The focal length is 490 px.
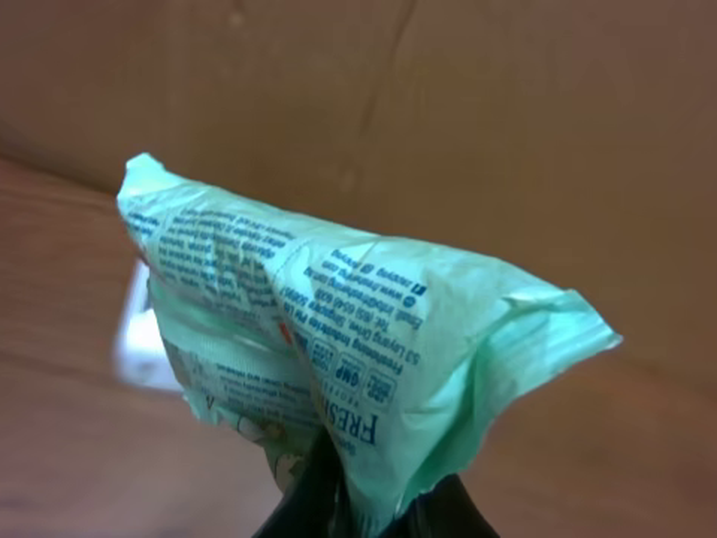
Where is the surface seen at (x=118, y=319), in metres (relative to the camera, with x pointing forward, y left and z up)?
(0.421, 0.204, -0.043)

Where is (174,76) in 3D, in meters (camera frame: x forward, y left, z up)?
(0.378, 0.143, 0.149)

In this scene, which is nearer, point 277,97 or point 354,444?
point 354,444

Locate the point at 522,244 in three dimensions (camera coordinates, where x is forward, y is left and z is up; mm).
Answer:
(468, -160, 24)

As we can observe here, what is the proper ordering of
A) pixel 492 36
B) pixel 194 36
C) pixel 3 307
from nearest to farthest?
pixel 492 36 < pixel 194 36 < pixel 3 307

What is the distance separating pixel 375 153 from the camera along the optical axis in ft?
1.328

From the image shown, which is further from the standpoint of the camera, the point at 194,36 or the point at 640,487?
the point at 640,487

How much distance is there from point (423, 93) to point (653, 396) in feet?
1.309

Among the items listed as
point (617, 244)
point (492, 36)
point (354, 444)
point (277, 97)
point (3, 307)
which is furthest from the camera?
point (617, 244)

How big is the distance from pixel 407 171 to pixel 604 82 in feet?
0.534

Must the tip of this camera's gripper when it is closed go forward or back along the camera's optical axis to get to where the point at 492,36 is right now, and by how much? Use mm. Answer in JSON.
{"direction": "forward", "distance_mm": 208}

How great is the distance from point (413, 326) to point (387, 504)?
26 mm

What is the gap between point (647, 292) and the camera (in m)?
0.488

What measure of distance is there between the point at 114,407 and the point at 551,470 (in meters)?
0.379

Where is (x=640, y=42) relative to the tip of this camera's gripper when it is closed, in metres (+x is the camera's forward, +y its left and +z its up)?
(0.192, -0.169, 0.173)

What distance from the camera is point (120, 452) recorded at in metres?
0.371

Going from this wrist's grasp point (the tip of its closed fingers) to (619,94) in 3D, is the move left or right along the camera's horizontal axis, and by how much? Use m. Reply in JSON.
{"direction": "right", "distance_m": 0.173}

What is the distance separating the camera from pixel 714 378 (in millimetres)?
522

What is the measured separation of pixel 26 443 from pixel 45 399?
0.032 m

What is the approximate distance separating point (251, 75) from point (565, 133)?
0.238 m

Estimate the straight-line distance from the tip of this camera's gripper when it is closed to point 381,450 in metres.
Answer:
0.027

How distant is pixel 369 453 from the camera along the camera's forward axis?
0.070 m

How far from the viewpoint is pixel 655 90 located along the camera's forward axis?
310 millimetres

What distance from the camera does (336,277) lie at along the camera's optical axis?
0.078 m

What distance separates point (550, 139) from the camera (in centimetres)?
36.0

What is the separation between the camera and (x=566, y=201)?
407 mm

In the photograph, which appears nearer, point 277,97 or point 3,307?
point 277,97
